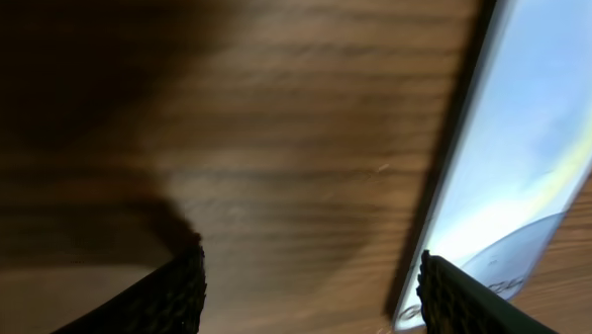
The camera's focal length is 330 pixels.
Measured from the fingertips in the gripper frame, the phone at (551,89) lies 7.4 cm to the right, 4.5 cm up and 2.9 cm forward.
